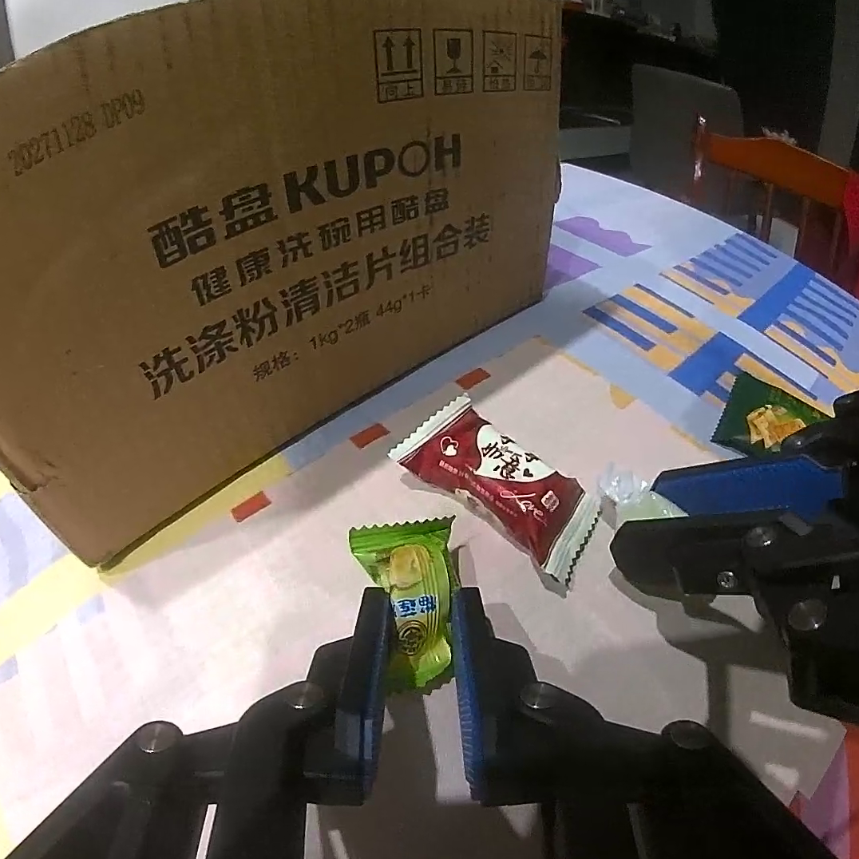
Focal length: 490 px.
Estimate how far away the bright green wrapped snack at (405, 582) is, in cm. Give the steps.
True span ≈ 4.3 cm
Opposite edges: (399, 523), (418, 688)
Apparent span = √((418 - 399)² + (688 - 523)²) = 166 px
Depth = focal length · true span / apparent span = 490 · 4.3 / 166 = 12.7 cm
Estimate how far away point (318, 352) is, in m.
0.158
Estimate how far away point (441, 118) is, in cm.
12.5
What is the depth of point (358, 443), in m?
0.177
